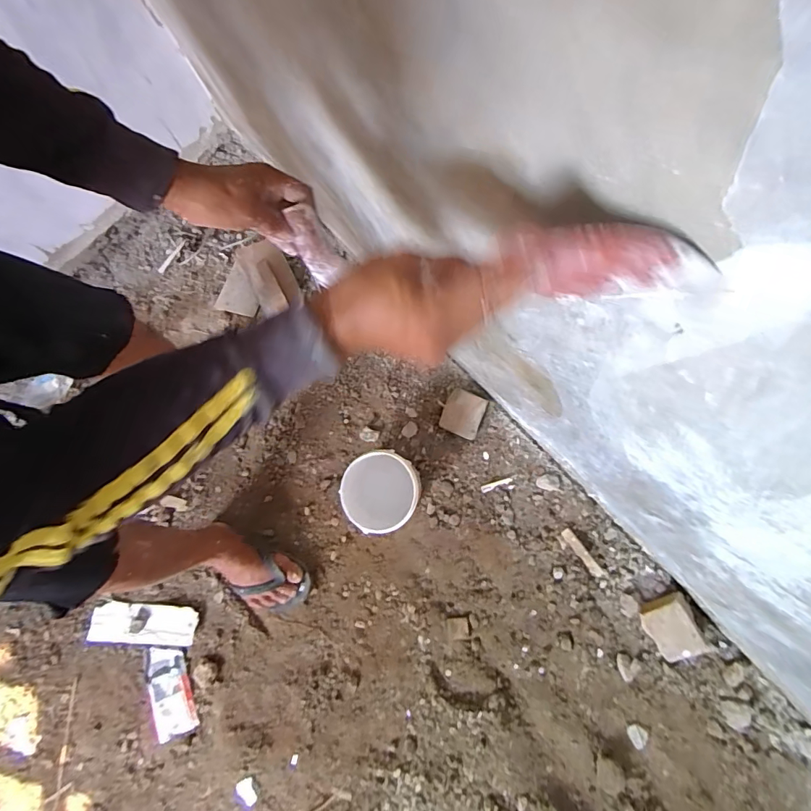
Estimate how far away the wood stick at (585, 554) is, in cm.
96.4
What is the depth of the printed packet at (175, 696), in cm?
97.2
